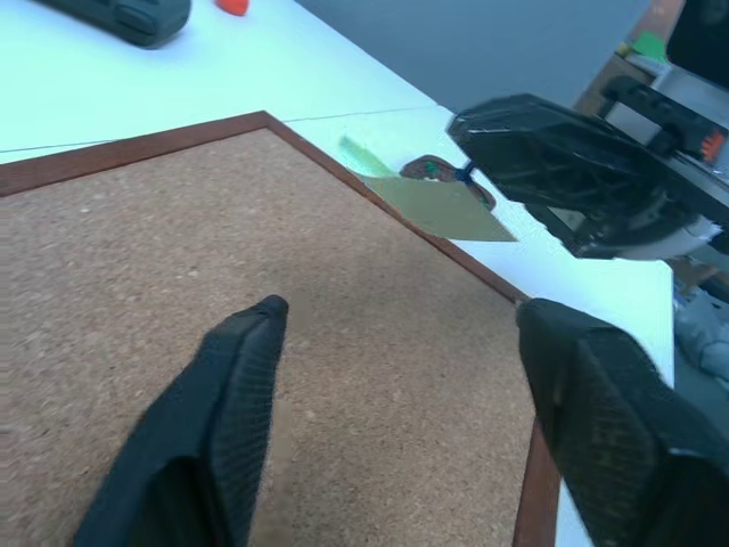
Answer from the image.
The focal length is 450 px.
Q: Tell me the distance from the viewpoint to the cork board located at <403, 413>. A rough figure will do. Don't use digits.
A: Eight inches.
